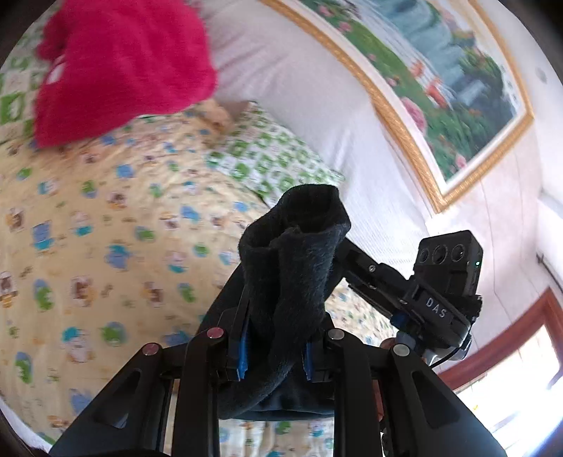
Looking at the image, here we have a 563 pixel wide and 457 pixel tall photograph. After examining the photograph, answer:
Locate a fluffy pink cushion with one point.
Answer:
(123, 67)

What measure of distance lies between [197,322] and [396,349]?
22.5cm

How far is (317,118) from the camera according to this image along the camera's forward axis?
52.3 centimetres

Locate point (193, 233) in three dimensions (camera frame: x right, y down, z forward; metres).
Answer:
(-0.126, -0.005, 0.311)

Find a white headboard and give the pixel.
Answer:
(298, 88)

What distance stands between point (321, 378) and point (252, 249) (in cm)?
5.6

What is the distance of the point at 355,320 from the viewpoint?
1.696 feet

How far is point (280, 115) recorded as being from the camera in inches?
20.89

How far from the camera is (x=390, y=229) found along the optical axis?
0.737 metres

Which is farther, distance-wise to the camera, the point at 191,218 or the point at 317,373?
the point at 191,218

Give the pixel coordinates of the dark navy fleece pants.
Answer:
(291, 271)

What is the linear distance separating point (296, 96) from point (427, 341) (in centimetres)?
59.1

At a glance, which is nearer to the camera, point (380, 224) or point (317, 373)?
point (317, 373)

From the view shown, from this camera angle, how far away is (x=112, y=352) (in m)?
0.134

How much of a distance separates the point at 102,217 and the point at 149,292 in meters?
0.109

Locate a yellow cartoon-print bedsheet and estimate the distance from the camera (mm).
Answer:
(106, 229), 196 mm

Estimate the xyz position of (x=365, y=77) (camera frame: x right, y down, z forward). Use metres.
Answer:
(0.324, -0.580, 0.587)

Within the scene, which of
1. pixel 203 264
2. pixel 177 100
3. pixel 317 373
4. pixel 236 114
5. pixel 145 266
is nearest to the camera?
pixel 317 373

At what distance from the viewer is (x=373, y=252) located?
0.776 meters

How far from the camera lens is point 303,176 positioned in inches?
21.28

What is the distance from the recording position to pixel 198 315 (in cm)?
24.0
